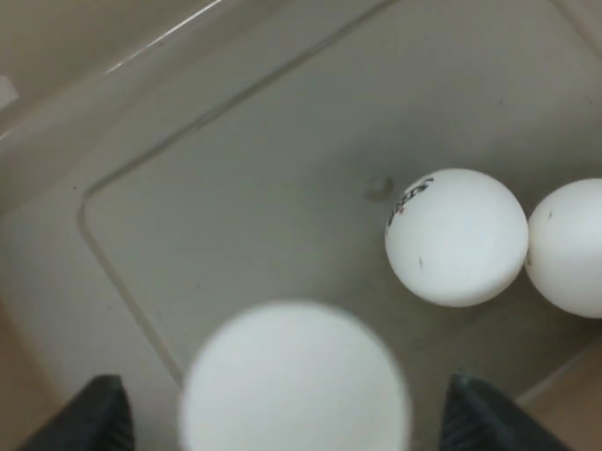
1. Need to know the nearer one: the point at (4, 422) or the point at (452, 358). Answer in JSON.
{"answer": "point at (4, 422)"}
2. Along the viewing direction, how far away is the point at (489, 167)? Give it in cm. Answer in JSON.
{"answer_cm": 25.3}
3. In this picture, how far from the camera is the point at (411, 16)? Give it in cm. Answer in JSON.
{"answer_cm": 26.4}
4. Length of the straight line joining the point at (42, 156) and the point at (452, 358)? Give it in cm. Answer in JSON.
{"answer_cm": 13.8}
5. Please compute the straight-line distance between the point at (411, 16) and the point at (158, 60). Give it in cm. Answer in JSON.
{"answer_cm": 8.4}
